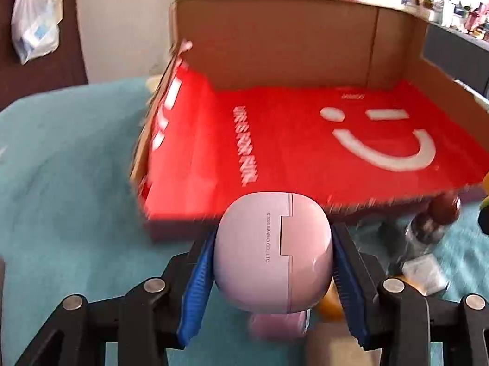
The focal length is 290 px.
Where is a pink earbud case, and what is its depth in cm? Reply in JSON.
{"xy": [272, 253], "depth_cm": 9.9}
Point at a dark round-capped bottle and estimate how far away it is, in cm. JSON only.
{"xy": [436, 216], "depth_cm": 18.5}
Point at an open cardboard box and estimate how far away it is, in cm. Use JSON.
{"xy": [372, 47], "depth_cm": 39.3}
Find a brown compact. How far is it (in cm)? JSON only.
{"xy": [341, 363], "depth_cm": 12.2}
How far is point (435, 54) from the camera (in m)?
1.303
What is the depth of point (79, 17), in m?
1.070
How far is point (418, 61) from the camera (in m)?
0.383
